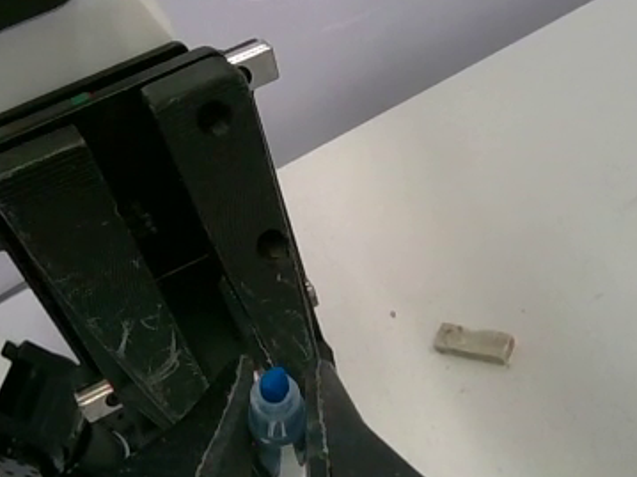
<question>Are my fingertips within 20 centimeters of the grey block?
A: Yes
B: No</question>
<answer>B</answer>
